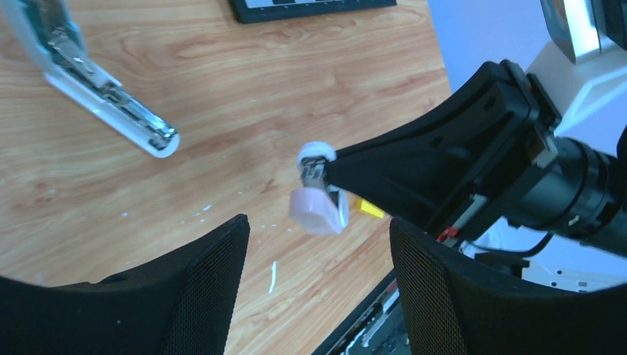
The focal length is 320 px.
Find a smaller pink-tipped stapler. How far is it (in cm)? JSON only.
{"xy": [319, 201], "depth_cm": 18.8}
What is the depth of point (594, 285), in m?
0.403
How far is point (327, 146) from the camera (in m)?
0.213
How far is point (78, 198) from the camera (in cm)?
24.3
